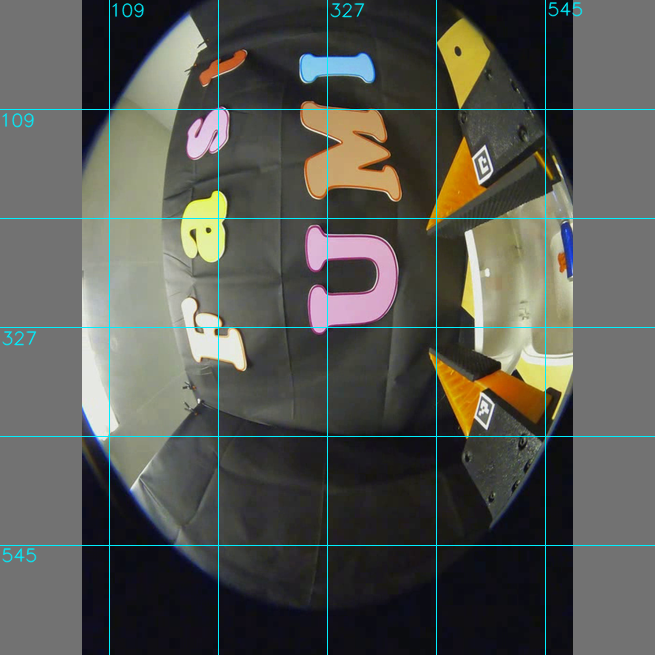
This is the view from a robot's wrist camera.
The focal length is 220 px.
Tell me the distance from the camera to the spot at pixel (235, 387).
approximately 0.744 m
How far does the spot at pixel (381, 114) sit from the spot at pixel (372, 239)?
approximately 0.396 m
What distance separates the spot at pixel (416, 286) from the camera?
approximately 0.583 m
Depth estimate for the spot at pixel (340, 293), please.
approximately 0.581 m
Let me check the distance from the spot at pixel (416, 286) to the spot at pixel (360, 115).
approximately 0.542 m
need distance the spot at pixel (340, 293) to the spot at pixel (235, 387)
approximately 0.577 m
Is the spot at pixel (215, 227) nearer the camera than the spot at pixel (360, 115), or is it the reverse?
the spot at pixel (360, 115)
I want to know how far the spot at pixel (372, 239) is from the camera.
approximately 0.521 m
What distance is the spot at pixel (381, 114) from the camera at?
approximately 0.367 m
